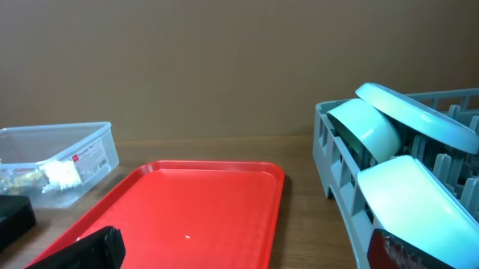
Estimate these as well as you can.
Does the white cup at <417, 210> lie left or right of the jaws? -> Should be right.
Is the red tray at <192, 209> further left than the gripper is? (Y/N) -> Y
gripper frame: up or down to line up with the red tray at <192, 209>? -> To aim directly at the red tray at <192, 209>, the end effector must shift, in its own frame, down.
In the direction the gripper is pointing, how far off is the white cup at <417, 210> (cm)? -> The white cup at <417, 210>: 9 cm.
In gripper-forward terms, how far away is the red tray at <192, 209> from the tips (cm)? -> About 26 cm along the axis.
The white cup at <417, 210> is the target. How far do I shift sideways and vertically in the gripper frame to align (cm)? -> It's 13 cm right and 6 cm down in the gripper's frame.
